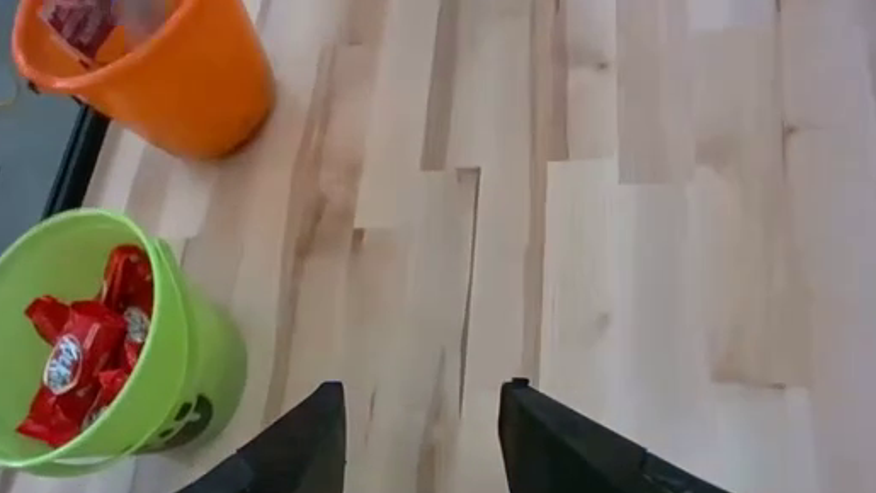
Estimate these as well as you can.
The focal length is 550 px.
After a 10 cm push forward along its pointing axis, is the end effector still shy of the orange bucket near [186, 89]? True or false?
true
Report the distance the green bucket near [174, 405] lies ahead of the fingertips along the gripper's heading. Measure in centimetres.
16.2 cm.
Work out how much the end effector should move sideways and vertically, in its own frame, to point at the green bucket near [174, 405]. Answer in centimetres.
In the end effector's frame, pointing the fingers straight at the green bucket near [174, 405] calls for a shift of 11.8 cm left and 9.3 cm down.
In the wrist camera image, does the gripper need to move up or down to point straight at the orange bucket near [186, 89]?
I'd say up.
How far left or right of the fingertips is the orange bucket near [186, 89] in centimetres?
13.7 cm left to line up with the orange bucket near [186, 89].
